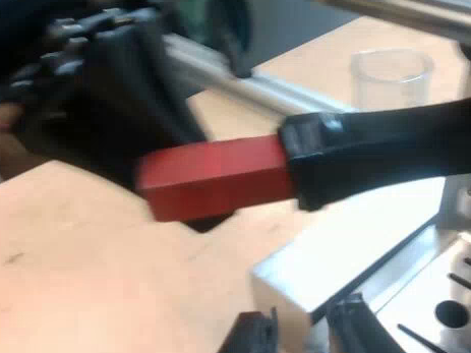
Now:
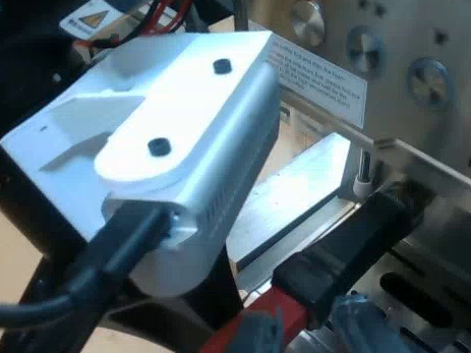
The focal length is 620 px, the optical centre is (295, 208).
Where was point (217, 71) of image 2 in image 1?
out of view
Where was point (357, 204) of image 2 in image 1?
[463, 233]
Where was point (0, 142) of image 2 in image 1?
out of view
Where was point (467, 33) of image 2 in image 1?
out of view
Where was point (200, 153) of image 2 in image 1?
out of view
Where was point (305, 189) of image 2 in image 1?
[390, 220]
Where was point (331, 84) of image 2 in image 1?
out of view
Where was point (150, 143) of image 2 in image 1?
out of view
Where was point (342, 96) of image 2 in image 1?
out of view
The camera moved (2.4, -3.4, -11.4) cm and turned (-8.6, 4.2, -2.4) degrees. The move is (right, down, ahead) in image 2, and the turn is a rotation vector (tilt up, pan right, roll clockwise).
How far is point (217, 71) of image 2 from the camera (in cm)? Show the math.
Same point in image 1: out of view, so can't triangulate
Estimated depth ≈ 17.6 cm
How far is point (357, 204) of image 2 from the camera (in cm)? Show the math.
Same point in image 1: (463, 233)
Lens distortion: small
Without the rotation = (463, 233) rotated by (8.6, -4.2, 2.4) degrees = (416, 146)
Disparity in x = 416 - 357 = 59 px
Pixels from centre = 416 - 295 = 121 px
Depth = (focal length · move right - pixels from centre · move ahead) / disparity = (620 · 2.4 - 121 · (-11.4)) / 59 = (1488 - (-1379.4)) / 59 = 2867.4 / 59 = 48.6 cm
